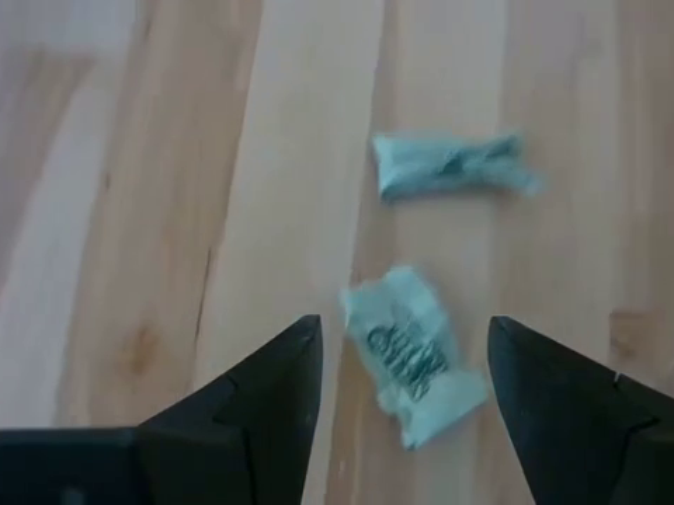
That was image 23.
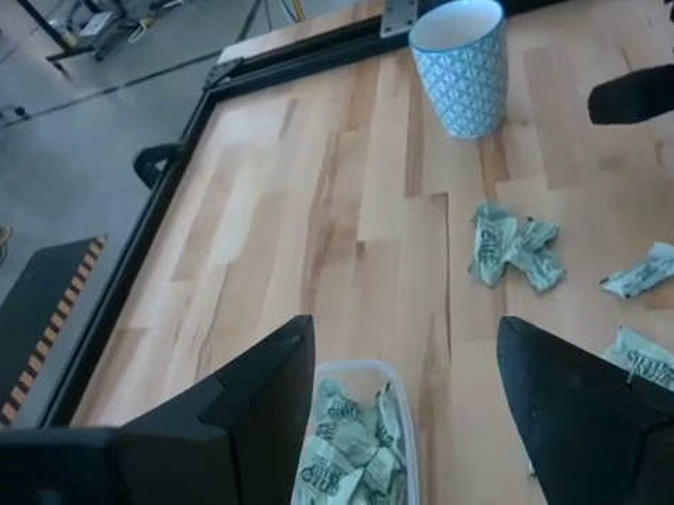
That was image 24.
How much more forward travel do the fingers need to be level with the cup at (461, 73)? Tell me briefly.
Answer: Roughly 33.4 cm ahead of the tips.
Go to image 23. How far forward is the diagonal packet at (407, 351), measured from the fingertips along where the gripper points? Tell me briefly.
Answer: Approx. 2.5 cm.
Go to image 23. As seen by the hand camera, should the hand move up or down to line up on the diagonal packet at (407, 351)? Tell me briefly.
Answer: Should be down.
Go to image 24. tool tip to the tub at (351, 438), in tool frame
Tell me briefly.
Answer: Move the gripper 1.9 cm left, 14.5 cm down and 12.7 cm forward.
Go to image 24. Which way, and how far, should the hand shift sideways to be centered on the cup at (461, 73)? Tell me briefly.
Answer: My estimate is 7.2 cm right.
